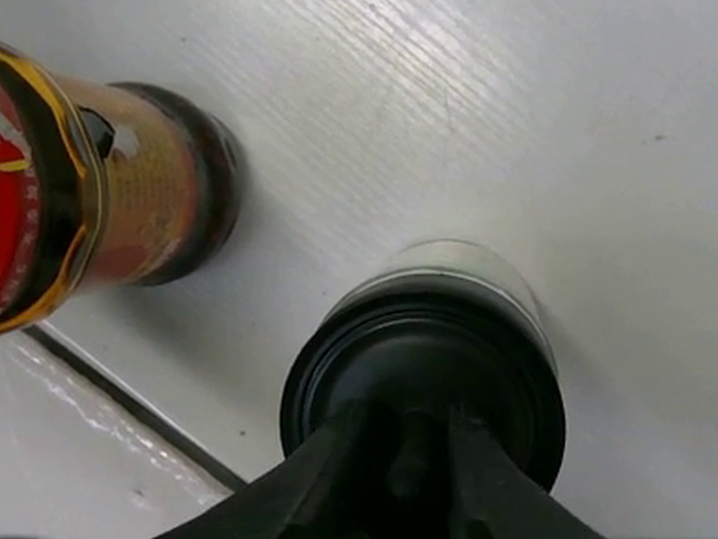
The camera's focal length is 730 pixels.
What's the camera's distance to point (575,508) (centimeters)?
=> Approximately 25.7 centimeters.
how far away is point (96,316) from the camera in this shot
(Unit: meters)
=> Close to 0.280 meters.
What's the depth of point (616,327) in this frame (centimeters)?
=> Around 24.7 centimeters.
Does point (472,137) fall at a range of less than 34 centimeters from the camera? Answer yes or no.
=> Yes.
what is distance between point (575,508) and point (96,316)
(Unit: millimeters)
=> I get 190 millimeters.
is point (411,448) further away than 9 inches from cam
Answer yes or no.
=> No.
